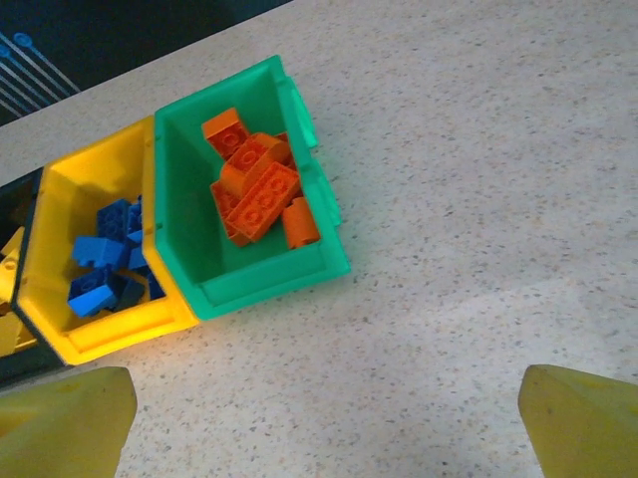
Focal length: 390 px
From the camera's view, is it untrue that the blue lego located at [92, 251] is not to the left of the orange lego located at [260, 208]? Yes.
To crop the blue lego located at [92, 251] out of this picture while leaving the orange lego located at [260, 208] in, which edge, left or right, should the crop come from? Left.
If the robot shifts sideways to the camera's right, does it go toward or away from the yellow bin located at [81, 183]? Away from.
